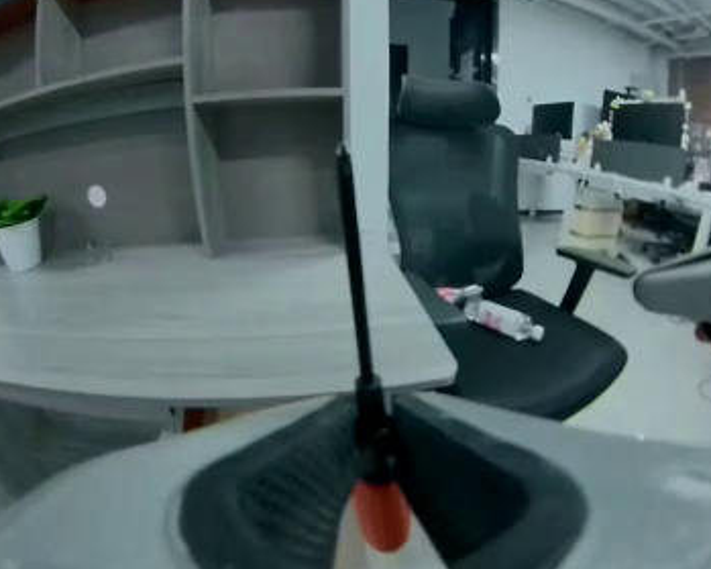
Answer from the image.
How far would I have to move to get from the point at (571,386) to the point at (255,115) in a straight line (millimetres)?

Approximately 863 millimetres.

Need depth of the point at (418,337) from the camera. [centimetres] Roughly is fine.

32 centimetres, roughly.

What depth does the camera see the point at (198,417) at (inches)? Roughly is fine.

The depth is 14 inches.

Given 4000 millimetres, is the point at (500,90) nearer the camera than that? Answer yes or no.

Yes

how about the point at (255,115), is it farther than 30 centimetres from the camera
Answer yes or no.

Yes

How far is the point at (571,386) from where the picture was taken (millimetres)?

It's about 580 millimetres away.

